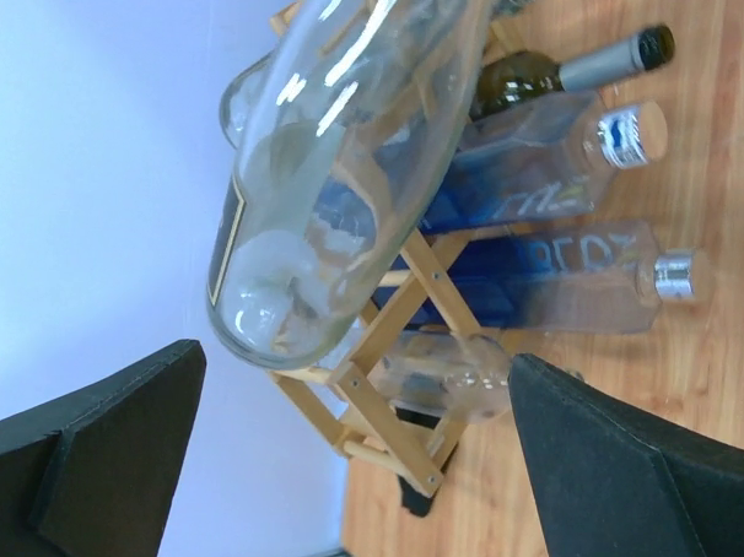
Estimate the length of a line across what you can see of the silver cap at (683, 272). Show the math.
Physical span ≈ 3.2 cm
Edge pixels: (683, 249), (683, 301)
Span in pixels = 301 − 249 = 52 px
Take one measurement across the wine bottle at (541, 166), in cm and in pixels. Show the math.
Physical span ≈ 7.4 cm
Edge pixels: (533, 101), (548, 219)
Span in pixels = √((548 − 533)² + (219 − 101)²) = 119 px
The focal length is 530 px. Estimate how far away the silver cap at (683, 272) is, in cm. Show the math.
Depth = focal length × physical span ÷ span in pixels = 530 × 3.2 ÷ 52 = 32.6 cm
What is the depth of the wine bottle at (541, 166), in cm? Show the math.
Depth = focal length × physical span ÷ span in pixels = 530 × 7.4 ÷ 119 = 33.0 cm
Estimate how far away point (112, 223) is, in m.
0.588
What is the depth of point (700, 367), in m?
0.387
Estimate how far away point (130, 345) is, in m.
0.610
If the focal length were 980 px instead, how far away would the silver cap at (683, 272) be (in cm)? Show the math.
Depth = focal length × physical span ÷ span in pixels = 980 × 3.2 ÷ 52 = 60.3 cm
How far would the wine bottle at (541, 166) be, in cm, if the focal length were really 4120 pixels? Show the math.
Depth = focal length × physical span ÷ span in pixels = 4120 × 7.4 ÷ 119 = 256.2 cm
